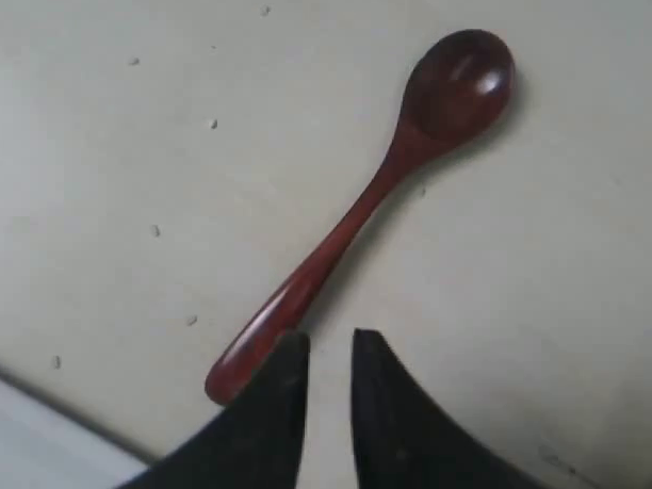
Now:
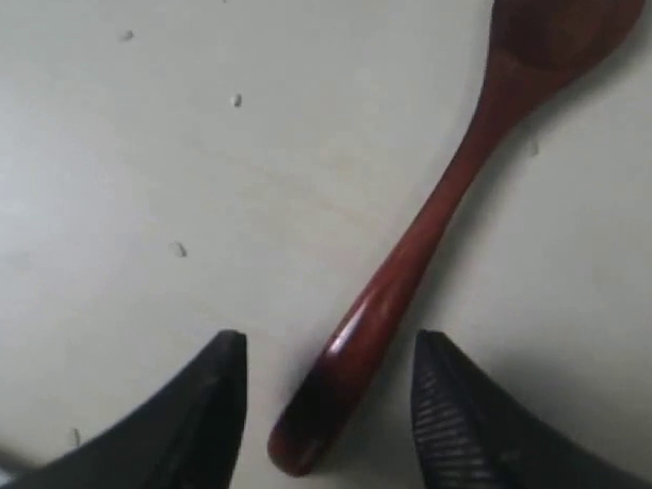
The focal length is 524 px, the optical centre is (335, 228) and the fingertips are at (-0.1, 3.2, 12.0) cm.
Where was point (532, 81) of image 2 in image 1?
[424, 145]
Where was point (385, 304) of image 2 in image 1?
[303, 289]
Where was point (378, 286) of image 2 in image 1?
[300, 275]
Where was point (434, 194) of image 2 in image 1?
[348, 213]
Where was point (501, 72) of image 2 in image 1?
[404, 136]
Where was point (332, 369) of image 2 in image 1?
[258, 332]
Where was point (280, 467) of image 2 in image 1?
[213, 399]
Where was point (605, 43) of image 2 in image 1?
[476, 126]
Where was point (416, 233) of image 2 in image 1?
[332, 239]
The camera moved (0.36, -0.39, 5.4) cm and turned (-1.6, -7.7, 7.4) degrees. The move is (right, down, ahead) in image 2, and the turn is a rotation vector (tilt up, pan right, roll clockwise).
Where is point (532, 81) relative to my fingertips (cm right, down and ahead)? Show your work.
In image 1: (424, 145)
Lens distortion: small
Corrected for the turn = (424, 145) rotated by (1.6, 7.7, -7.4) degrees = (486, 111)
Shift in x = 486 - 532 = -46 px
Pixels from centre = 486 - 335 = 151 px
Depth = (focal length * move right - pixels from centre * move ahead) / shift = (524 * 0.36 - 151 * 5.4) / (-46) = (188.64 - 815.4) / (-46) = -626.76 / (-46) = 13.6 cm
Right of the camera = (x - centre x) * depth / focal length = (532 - 335) * 13.6 / 524 = 5.1 cm
Down from the camera = (y - centre y) * depth / focal length = (81 - 228) * 13.6 / 524 = -3.8 cm
From the fingertips = (right, down, depth) - fingertips = (5.1, -3.8, 13.6) - (-0.1, 3.2, 12.0) = (5.2, -7.0, 1.6) cm
Is that point where the fingertips would close? no
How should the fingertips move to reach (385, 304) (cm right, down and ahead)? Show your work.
In image 1: (303, 289)
Lens distortion: small
Corrected for the turn = (303, 289) rotated by (1.6, 7.7, -7.4) degrees = (381, 273)
Shift in y = 273 - 304 = -31 px
Pixels from centre = 273 - 228 = 45 px
Depth = (focal length * move down - pixels from centre * move ahead) / shift = (524 * (-0.39) - 45 * 5.4) / (-31) = (-204.36 - 243) / (-31) = -447.36 / (-31) = 14.4 cm
Right of the camera = (x - centre x) * depth / focal length = (385 - 335) * 14.4 / 524 = 1.4 cm
Down from the camera = (y - centre y) * depth / focal length = (304 - 228) * 14.4 / 524 = 2.1 cm
From the fingertips = (right, down, depth) - fingertips = (1.4, 2.1, 14.4) - (-0.1, 3.2, 12.0) = (1.5, -1.1, 2.4) cm
Is that point where the fingertips would close? no
